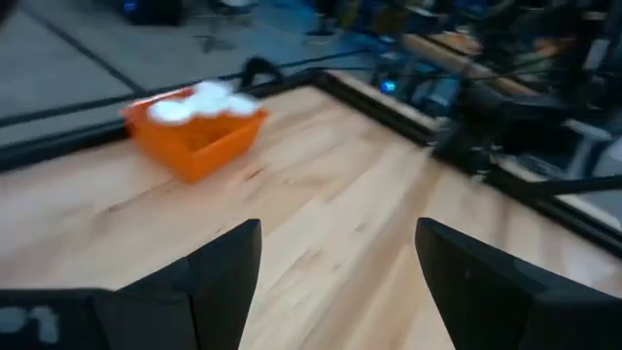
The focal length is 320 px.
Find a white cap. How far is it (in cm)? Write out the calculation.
Location: (169, 112)
Edge pixels: (149, 112), (192, 112)
Apparent span = 192 - 149 = 43 px
Real span: about 4.7 cm
Depth = focal length * real span / apparent span = 320 * 4.7 / 43 = 35.0 cm
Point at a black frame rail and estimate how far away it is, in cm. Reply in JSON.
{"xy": [535, 193], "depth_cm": 60.0}
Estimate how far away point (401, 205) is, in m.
0.482
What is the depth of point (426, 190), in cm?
54.2
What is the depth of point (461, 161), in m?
0.622
